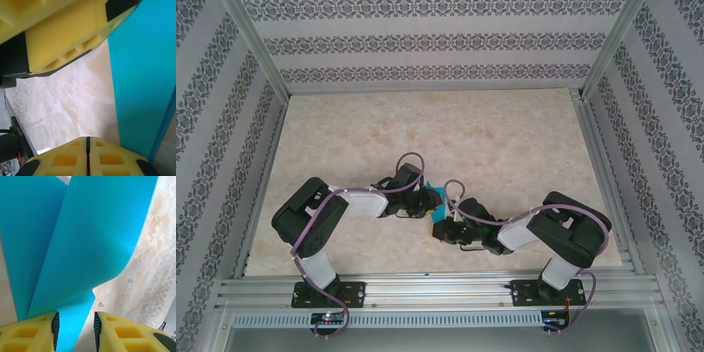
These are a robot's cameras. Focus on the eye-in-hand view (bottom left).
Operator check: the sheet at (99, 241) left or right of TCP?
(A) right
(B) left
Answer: A
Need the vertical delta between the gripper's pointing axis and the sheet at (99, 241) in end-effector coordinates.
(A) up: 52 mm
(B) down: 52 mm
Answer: A
